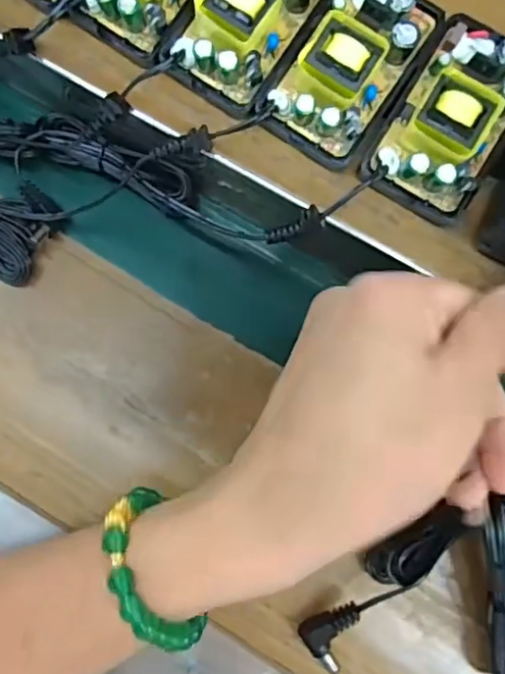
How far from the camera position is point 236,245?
0.928 feet

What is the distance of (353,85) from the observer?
0.211 meters

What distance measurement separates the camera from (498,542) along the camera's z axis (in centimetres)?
25.1

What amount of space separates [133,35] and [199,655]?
246 mm

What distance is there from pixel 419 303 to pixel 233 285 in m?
0.112

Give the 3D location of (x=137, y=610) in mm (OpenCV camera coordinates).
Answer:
(-34, 78, 184)

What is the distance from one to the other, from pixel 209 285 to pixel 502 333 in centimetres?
13.4

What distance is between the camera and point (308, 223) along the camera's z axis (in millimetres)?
232

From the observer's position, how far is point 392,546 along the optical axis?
0.258m

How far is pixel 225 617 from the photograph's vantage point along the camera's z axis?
0.260 metres

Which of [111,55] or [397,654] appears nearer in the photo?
[111,55]

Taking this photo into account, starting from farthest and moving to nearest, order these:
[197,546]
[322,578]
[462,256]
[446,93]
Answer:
[322,578]
[462,256]
[446,93]
[197,546]

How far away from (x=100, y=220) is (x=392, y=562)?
192mm

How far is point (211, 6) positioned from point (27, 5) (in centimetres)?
8.0

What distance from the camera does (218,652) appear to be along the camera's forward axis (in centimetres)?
25.8

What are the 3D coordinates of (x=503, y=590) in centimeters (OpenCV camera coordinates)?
(9.5, 9.5, 25.5)

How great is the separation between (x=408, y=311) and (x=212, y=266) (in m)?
0.119

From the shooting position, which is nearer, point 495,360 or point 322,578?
point 495,360

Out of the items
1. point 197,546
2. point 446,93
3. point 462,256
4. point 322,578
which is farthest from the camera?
point 322,578

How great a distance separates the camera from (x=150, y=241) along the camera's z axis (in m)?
0.283

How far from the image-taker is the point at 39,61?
22.9cm

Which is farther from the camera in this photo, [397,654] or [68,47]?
[397,654]

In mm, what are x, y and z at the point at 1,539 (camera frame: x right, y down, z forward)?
(-102, 80, 250)
